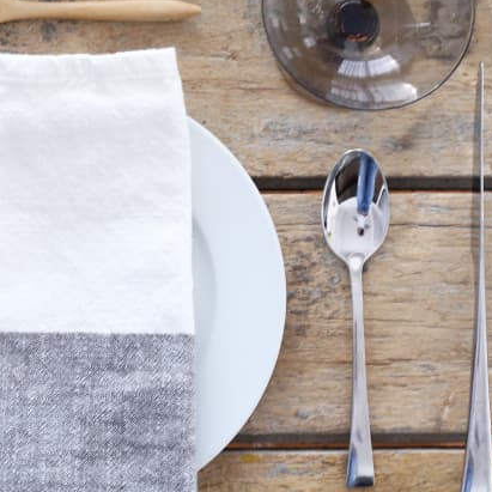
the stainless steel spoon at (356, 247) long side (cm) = 18.5
